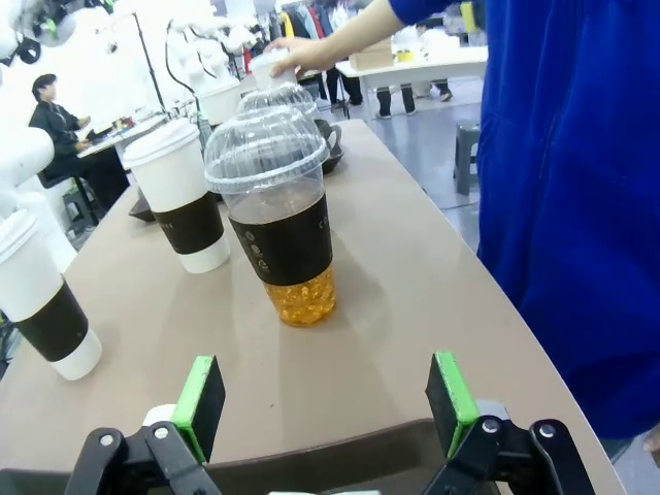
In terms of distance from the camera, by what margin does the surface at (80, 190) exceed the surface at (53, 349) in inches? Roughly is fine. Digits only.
92

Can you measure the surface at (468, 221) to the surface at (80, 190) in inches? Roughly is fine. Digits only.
117

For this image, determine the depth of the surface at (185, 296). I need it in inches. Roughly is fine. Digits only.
16

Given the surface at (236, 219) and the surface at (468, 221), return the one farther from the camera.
surface at (468, 221)

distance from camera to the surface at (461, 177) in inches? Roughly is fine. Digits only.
87

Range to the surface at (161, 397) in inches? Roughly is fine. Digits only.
11

